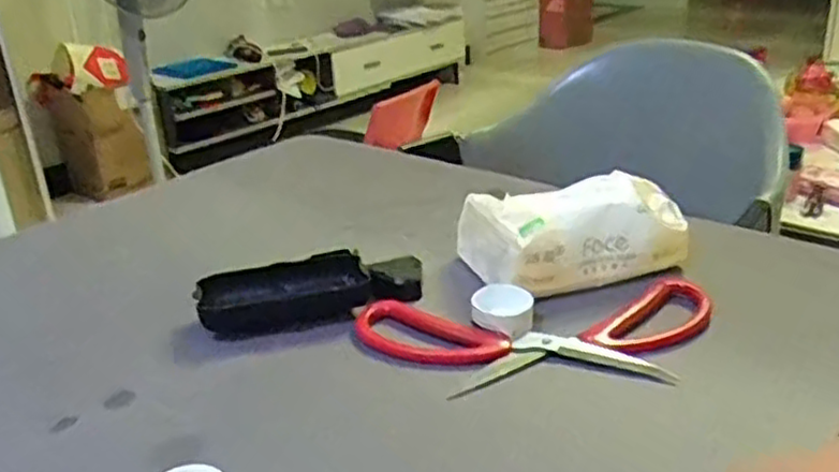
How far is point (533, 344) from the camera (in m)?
0.463
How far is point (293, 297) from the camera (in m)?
0.520
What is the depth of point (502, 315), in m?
0.474
